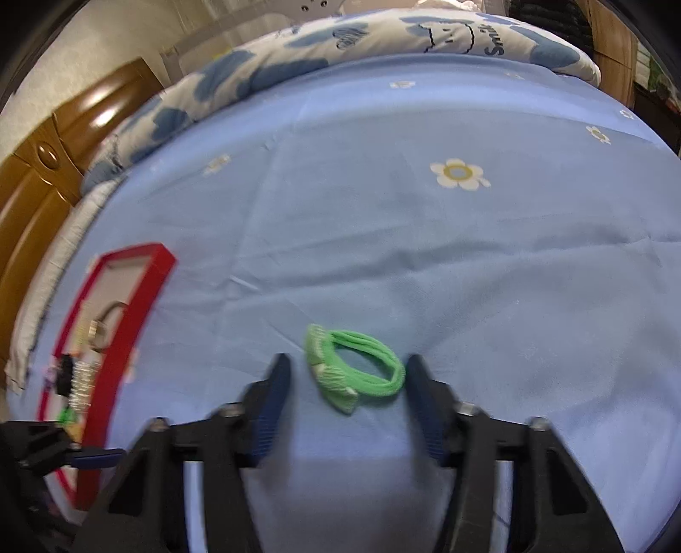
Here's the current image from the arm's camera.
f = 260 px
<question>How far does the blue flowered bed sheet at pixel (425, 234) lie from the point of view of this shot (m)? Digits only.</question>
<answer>0.162</answer>
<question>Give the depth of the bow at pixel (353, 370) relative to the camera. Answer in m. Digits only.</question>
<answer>0.115</answer>
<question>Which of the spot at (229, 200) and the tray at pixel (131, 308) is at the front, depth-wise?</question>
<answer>tray at pixel (131, 308)</answer>
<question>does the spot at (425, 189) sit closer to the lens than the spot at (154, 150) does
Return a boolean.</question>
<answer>True</answer>
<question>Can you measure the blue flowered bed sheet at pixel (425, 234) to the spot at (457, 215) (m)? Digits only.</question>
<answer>0.030</answer>
